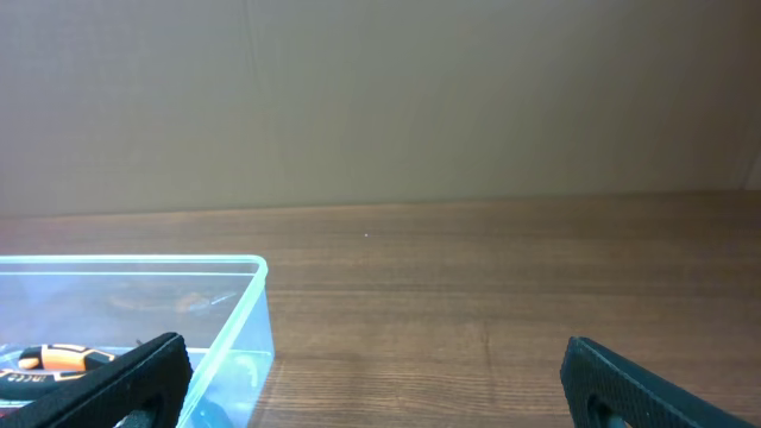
(1) Tell me whether the container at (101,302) is left or right of the end effector.
Solution: left
(2) Distance the end effector must still advance to draw even with the container, in metres?
Solution: 0.207
